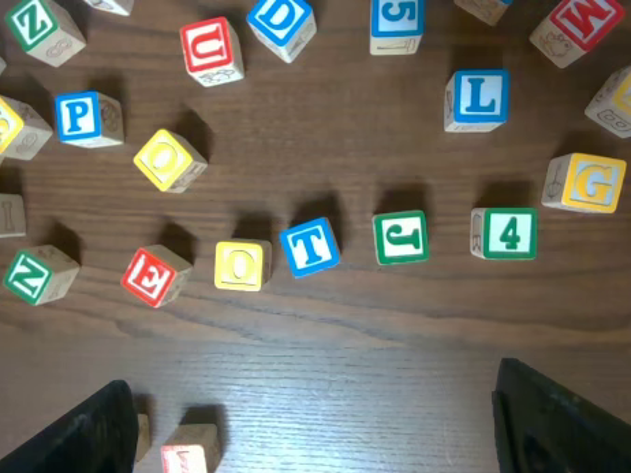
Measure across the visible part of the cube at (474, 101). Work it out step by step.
True size ≈ 3.5 cm
Edges: (445, 101), (508, 101)
Size in pixels = 508 − 445 = 63 px
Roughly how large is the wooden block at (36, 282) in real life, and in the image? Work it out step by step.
True size ≈ 4.0 cm
Edges: (26, 301), (55, 249)
Size in pixels = √((55 − 26)² + (301 − 249)²) = 60 px
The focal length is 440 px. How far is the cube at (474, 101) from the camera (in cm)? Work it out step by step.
Distance = focal length × true size ÷ size in pixels = 440 × 3.5 ÷ 63 = 24.4 cm
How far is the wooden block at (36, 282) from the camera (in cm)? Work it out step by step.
Distance = focal length × true size ÷ size in pixels = 440 × 4.0 ÷ 60 = 29.3 cm
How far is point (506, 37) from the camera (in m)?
0.279
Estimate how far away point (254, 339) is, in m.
0.313
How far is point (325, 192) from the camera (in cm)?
30.0
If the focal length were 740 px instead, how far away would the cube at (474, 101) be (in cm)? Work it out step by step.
Distance = focal length × true size ÷ size in pixels = 740 × 3.5 ÷ 63 = 41.1 cm
